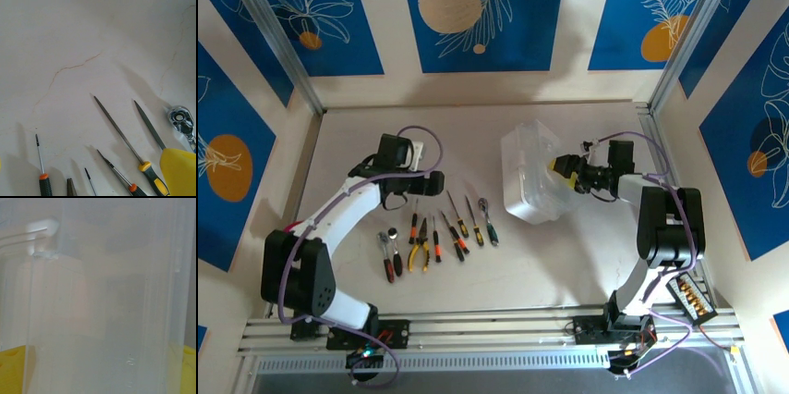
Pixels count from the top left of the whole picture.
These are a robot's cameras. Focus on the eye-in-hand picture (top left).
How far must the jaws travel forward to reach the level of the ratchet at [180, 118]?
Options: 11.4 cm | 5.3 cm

11.4 cm

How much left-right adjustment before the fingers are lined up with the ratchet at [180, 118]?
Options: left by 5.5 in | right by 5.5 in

right by 5.5 in

